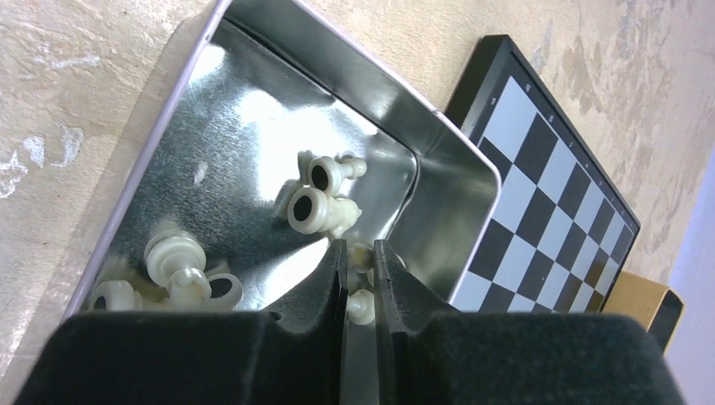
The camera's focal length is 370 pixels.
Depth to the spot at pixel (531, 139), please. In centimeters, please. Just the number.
20.3

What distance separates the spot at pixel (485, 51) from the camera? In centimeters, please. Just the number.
17.7

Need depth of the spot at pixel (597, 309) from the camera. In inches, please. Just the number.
13.1

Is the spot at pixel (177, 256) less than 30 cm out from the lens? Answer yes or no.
Yes

